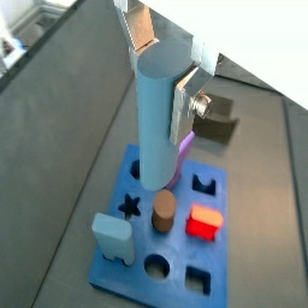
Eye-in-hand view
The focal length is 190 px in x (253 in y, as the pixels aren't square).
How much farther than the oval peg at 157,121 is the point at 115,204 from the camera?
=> ~23.4 cm.
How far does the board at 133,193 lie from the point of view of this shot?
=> ~38.7 cm.
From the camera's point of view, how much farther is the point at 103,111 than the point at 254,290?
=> ~16.6 cm.
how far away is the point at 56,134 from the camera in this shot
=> ~40.9 cm.
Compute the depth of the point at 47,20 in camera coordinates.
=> ~93.3 cm.
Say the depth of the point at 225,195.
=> ~38.9 cm.
